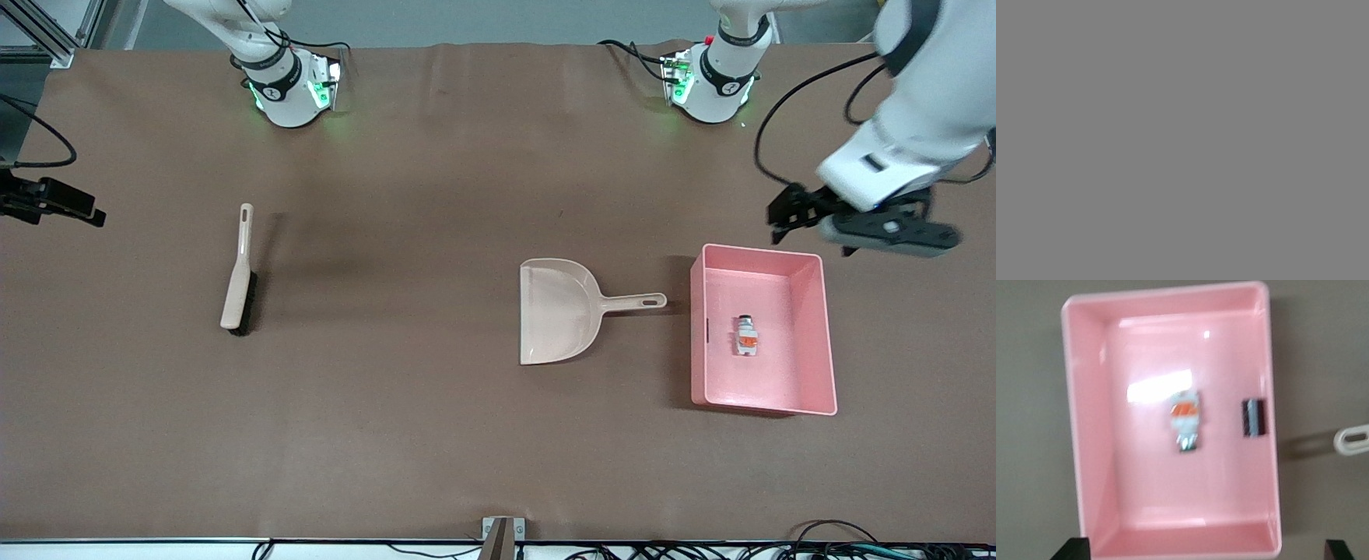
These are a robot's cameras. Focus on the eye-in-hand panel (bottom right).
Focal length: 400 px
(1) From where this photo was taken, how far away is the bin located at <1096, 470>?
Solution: Close to 21.2 in.
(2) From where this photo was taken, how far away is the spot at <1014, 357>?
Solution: Close to 23.8 in.
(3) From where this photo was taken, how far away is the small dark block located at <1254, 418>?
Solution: Close to 21.0 in.
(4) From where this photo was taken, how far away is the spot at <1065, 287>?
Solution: Close to 23.1 in.
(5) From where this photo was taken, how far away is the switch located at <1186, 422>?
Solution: Close to 22.2 in.
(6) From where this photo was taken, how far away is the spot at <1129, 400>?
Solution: Close to 22.8 in.
